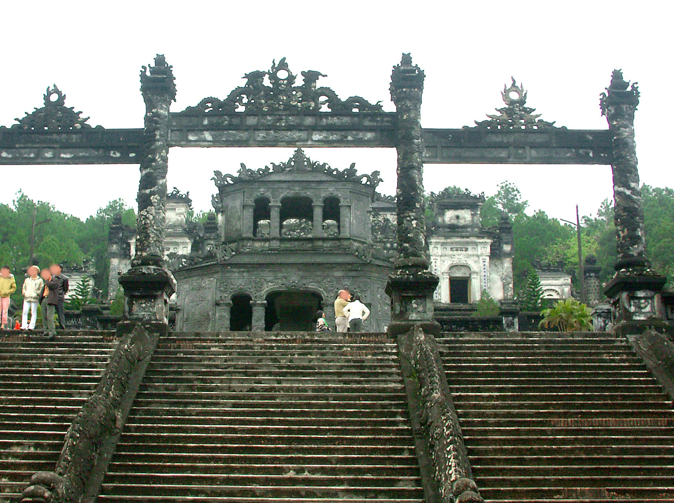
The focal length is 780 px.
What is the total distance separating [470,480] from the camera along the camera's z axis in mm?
7645

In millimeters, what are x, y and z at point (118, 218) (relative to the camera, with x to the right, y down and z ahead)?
(-11671, -1754, 40945)

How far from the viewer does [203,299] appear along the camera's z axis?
24.6m

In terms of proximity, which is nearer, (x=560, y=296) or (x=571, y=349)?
(x=571, y=349)

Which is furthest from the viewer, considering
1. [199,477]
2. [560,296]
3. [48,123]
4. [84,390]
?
[560,296]

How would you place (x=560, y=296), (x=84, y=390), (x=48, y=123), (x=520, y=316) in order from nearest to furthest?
(x=84, y=390) < (x=48, y=123) < (x=520, y=316) < (x=560, y=296)

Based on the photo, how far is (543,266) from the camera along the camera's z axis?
4414cm

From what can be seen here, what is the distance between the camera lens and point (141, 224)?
14930 millimetres

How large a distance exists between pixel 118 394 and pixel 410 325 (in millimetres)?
5186

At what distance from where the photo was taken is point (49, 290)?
46.5 feet

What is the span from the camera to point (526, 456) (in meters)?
9.21

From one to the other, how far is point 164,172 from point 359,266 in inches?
404

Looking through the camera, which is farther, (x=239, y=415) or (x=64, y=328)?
(x=64, y=328)

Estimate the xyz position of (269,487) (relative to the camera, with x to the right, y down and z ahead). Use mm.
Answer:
(-743, 2591, 8523)

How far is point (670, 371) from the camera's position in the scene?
11234mm

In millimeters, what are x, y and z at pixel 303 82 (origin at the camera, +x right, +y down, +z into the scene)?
(-698, -3485, 16122)

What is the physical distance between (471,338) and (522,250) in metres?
51.2

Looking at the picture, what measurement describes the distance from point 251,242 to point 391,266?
4.58 m

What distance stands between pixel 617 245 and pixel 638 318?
179 cm

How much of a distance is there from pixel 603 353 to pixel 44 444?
320 inches

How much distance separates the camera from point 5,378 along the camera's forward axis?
10.7 meters

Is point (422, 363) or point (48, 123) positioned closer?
point (422, 363)

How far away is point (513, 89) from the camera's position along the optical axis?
16221 millimetres
